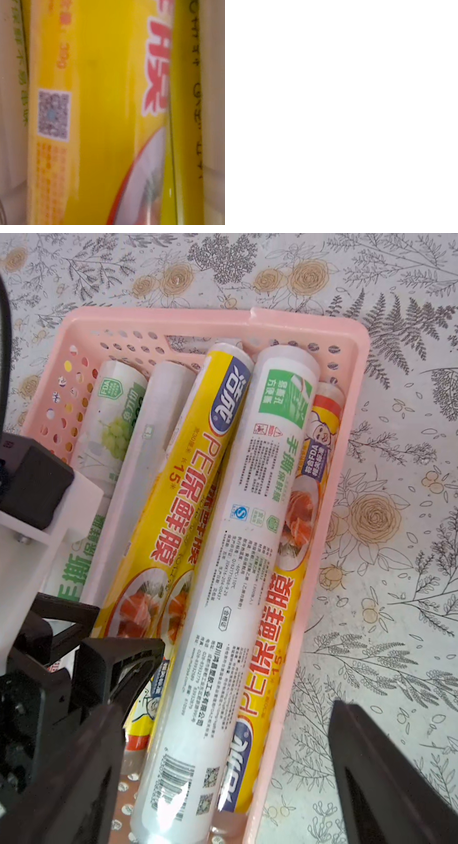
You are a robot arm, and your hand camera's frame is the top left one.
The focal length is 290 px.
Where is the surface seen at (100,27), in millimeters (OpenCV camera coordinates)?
(-3, -19, 67)

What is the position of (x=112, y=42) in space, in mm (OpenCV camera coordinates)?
(0, -16, 68)

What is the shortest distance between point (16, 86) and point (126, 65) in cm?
5.0

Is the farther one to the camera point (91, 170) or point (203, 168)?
point (203, 168)

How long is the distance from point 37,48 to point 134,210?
47 mm

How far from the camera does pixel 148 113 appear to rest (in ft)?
0.241

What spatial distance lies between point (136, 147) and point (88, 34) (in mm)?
29

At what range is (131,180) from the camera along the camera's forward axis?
0.244ft

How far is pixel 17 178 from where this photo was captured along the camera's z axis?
0.338ft

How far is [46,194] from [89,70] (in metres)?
0.033

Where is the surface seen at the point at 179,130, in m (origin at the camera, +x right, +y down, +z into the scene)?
(0.025, 0.006, 0.111)

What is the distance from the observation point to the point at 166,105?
79 mm

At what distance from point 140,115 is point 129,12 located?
0.023m

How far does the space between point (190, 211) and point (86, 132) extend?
67 mm

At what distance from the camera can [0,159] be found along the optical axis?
98mm

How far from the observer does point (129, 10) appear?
0.067m

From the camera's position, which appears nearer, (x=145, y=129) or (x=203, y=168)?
(x=145, y=129)

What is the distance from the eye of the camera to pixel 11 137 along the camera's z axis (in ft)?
0.330

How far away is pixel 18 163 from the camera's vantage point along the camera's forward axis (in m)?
0.103

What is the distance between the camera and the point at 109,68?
69mm

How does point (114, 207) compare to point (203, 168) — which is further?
point (203, 168)
